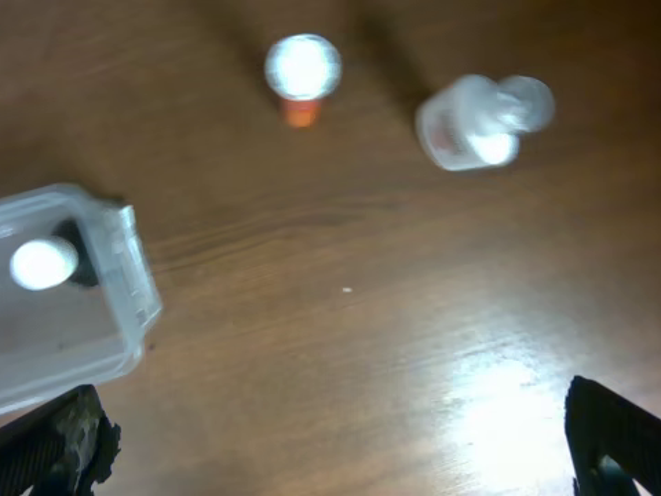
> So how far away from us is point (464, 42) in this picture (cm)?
approximately 38.4 centimetres
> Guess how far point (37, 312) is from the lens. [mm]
approximately 382 millimetres
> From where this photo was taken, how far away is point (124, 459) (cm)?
approximately 40.7 centimetres
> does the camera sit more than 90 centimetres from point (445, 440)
no
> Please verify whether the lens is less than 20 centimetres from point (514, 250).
no
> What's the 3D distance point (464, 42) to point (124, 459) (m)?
approximately 0.483 metres
